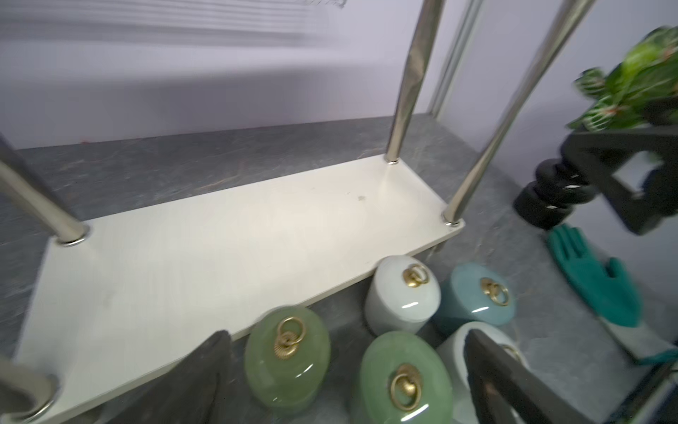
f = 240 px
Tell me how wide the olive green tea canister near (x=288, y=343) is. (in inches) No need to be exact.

It measures about 3 inches.

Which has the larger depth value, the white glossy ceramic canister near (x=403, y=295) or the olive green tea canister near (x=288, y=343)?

The white glossy ceramic canister lies farther out.

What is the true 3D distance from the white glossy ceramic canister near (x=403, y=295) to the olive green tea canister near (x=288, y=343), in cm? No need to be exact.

Straight line: 12 centimeters.

